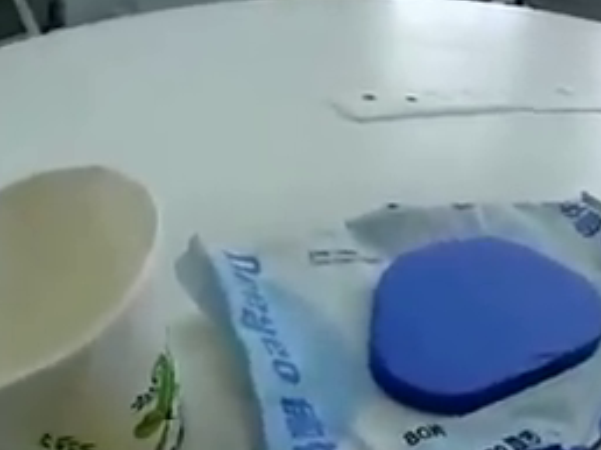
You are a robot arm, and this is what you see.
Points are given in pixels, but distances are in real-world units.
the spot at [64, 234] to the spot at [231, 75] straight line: 34.6 centimetres.
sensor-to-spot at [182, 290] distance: 19.9 centimetres.
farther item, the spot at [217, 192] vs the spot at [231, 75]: The spot at [231, 75].
